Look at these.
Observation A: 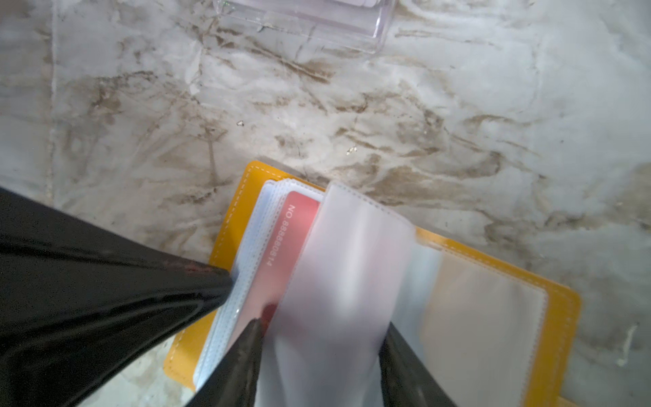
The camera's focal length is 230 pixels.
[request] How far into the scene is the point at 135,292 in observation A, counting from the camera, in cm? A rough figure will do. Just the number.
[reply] 7
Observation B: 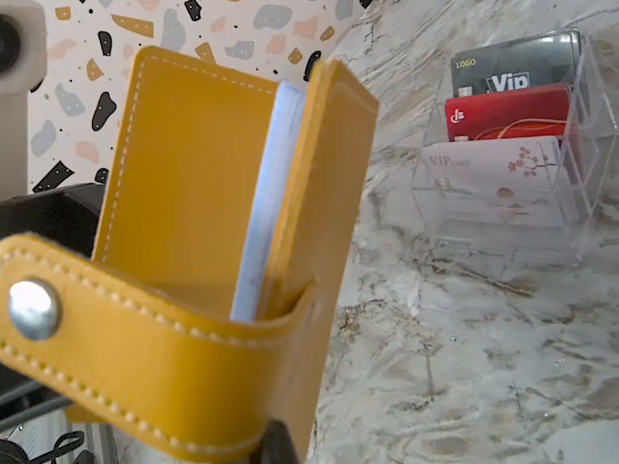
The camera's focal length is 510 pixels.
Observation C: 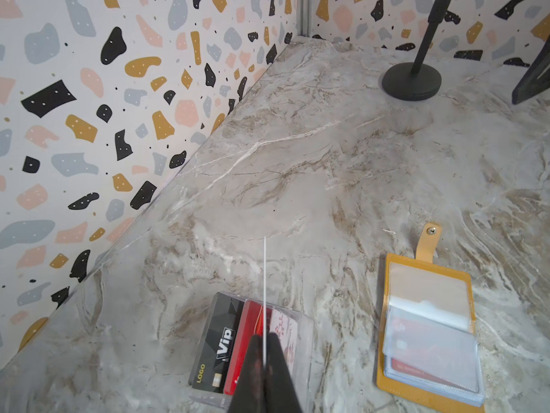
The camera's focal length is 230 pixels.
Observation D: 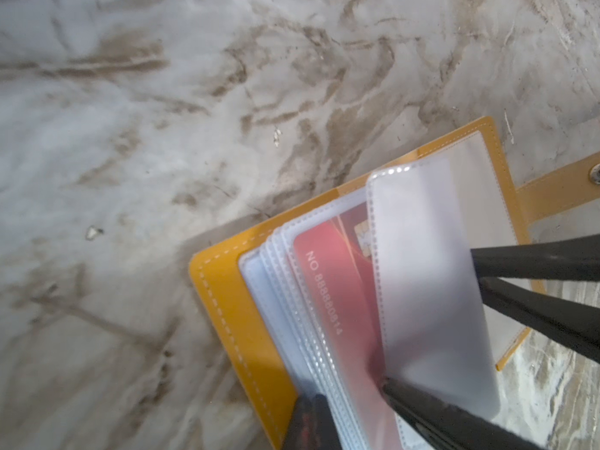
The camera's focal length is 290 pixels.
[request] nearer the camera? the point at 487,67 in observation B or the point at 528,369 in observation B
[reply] point at 528,369 in observation B
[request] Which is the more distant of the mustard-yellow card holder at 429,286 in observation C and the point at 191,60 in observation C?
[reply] point at 191,60 in observation C
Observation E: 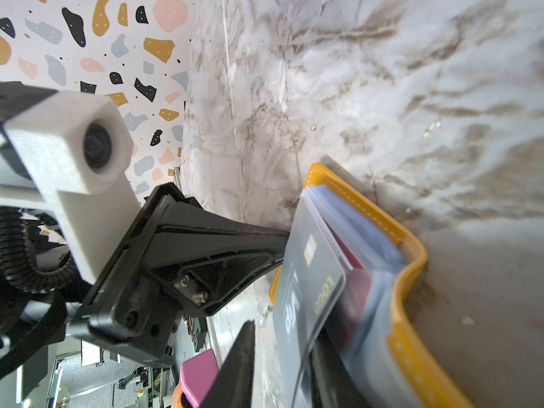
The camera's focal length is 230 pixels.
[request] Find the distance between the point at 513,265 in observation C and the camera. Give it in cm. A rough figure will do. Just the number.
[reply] 32
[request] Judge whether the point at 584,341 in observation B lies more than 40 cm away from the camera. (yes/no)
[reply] no
